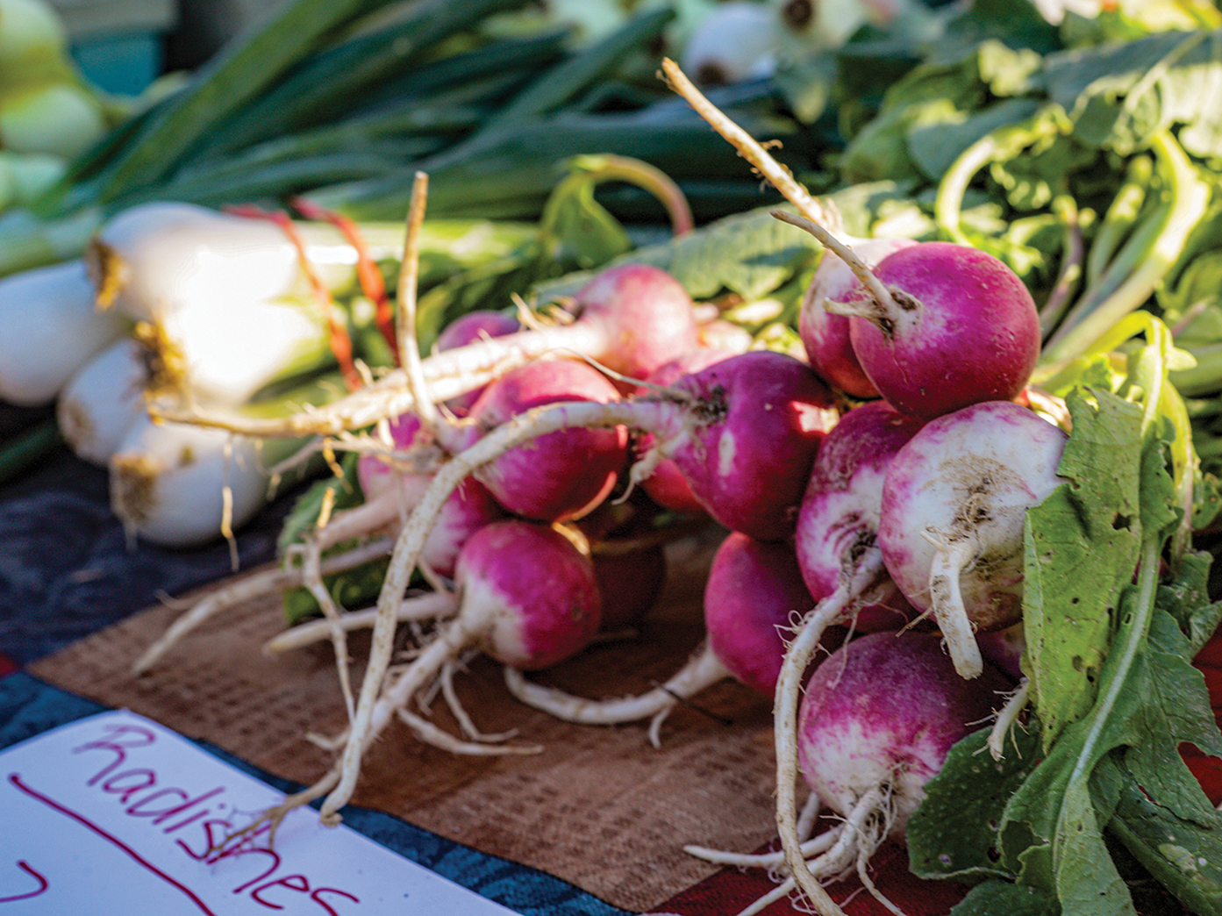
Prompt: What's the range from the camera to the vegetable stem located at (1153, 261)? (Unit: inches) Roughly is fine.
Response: 12 in.

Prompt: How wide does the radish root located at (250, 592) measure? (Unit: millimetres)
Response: 6 mm.

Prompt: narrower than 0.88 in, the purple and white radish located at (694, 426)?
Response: No.

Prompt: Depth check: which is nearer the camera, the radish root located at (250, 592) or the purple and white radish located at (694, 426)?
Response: The purple and white radish.

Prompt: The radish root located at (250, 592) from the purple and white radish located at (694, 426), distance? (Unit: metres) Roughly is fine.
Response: 0.13 m.

